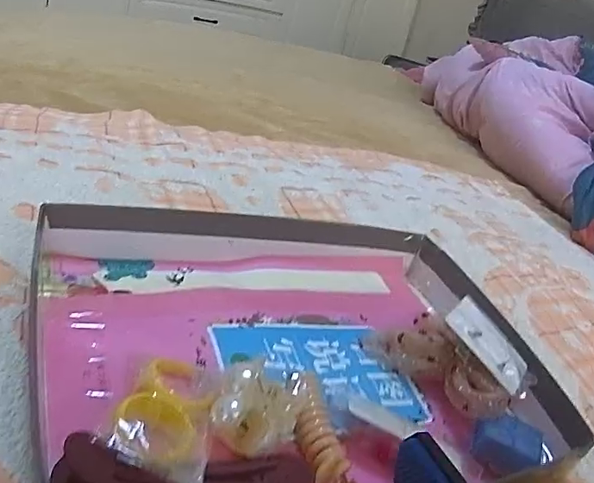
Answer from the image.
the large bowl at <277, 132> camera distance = not in view
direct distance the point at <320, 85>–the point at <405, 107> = 249 millimeters
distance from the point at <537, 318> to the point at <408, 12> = 2818 millimeters
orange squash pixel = orange squash not visible
